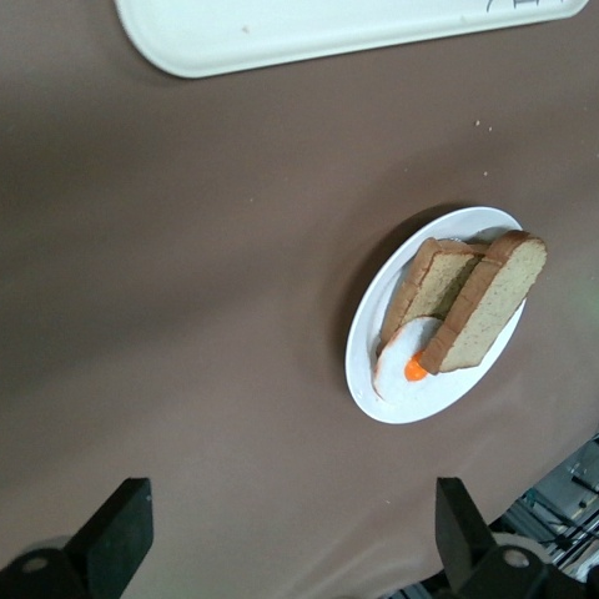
Which side would I find the fried egg @ (x=403, y=360) on relative to my fingers, left or right?
Answer:
Right!
How far forward must the end effector still travel before its fingertips come level with the fried egg @ (x=403, y=360)?
Answer:
Approx. 268 millimeters.
